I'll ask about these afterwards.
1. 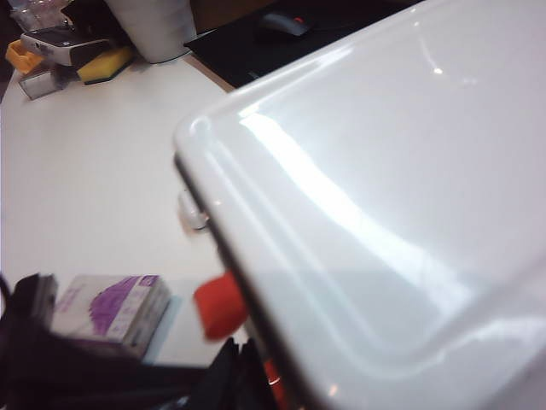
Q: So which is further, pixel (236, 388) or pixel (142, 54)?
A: pixel (142, 54)
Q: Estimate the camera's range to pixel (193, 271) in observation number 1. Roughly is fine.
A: 31 cm
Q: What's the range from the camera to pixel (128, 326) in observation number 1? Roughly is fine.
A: 25 cm
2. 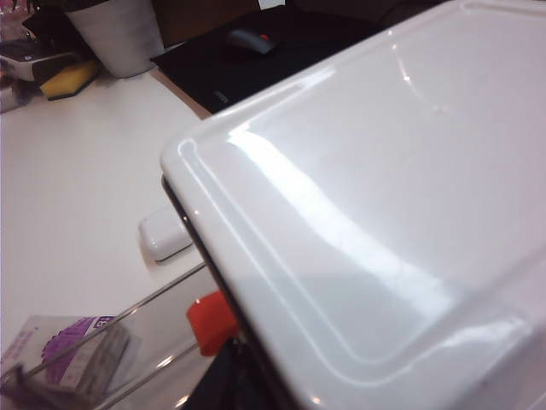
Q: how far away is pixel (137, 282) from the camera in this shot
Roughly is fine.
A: 33 cm
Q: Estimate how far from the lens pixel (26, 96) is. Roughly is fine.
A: 82 cm
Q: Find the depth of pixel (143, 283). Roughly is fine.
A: 33 cm
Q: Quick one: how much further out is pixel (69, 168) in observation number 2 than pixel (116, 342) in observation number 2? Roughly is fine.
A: 26 cm
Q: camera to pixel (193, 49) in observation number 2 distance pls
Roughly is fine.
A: 71 cm
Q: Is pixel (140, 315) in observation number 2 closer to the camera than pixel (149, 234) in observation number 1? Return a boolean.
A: true
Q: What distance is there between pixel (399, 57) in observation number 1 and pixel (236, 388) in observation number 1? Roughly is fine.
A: 12 cm
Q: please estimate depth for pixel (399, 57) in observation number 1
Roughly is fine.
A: 15 cm
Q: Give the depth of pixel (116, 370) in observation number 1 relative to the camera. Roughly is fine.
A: 13 cm
